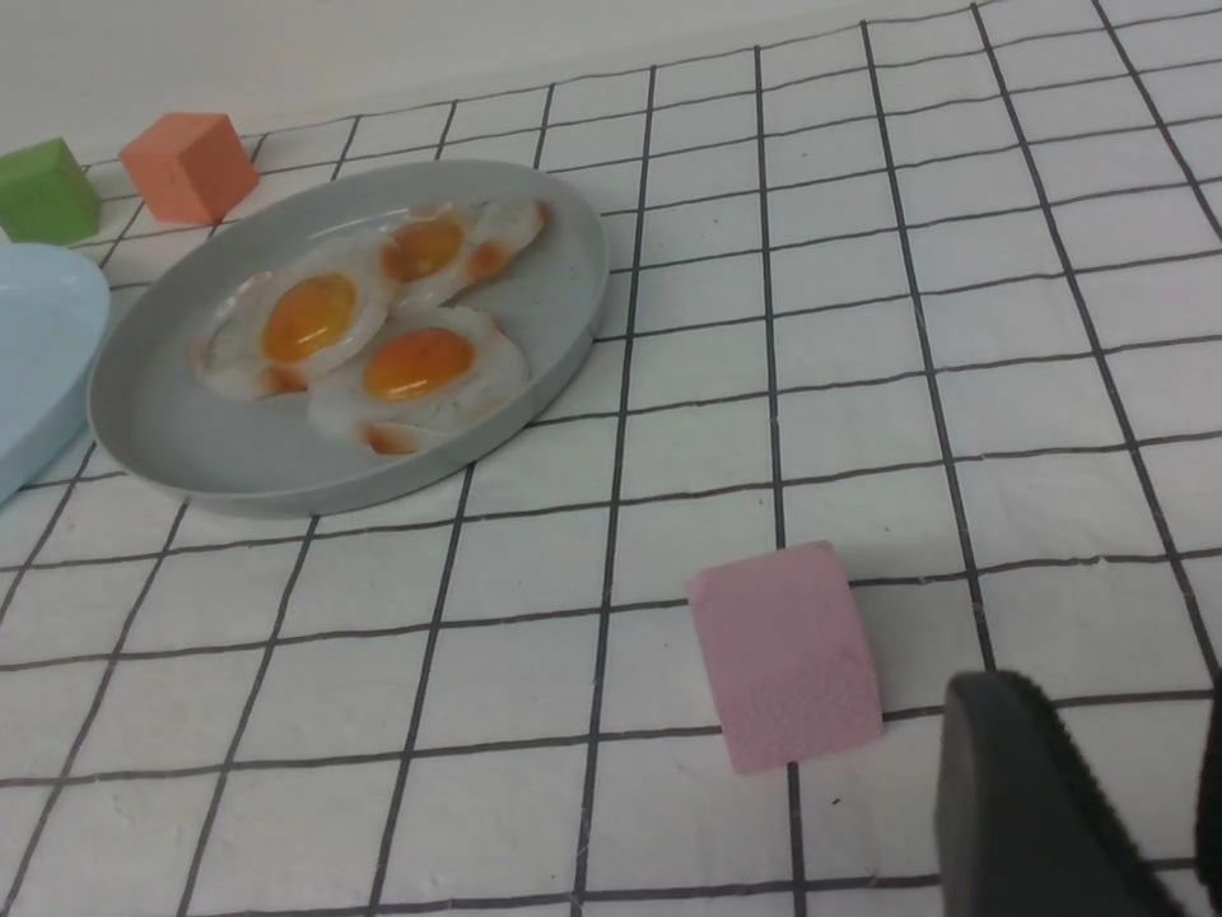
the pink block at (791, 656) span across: 3.6 centimetres.
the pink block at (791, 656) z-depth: 24.7 centimetres.
